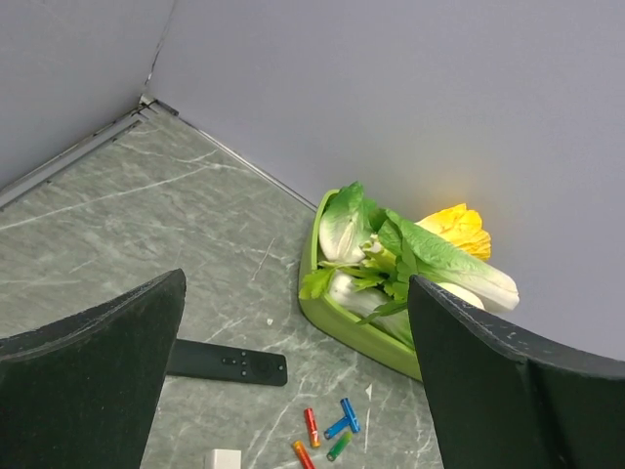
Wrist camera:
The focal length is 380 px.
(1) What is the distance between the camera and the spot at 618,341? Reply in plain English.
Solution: The spot at 618,341 is at a depth of 79.7 cm.
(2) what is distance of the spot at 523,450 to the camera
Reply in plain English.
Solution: The estimated depth of the spot at 523,450 from the camera is 7.1 cm.
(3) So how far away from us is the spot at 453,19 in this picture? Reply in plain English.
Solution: The image puts the spot at 453,19 at a depth of 53.0 cm.
